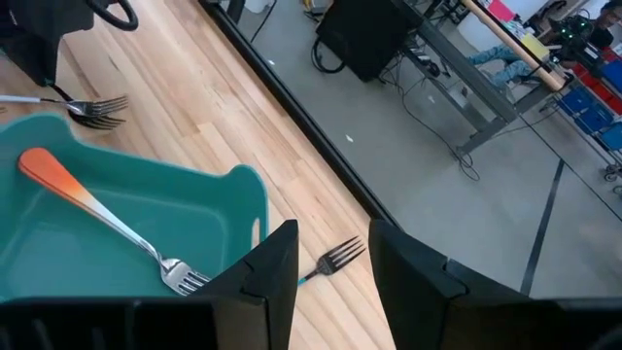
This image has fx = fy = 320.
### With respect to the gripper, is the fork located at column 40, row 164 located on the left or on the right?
Left.

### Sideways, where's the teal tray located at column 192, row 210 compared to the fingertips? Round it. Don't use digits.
Left: fourteen centimetres.

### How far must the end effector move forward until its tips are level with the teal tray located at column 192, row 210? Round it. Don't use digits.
Twenty-one centimetres.

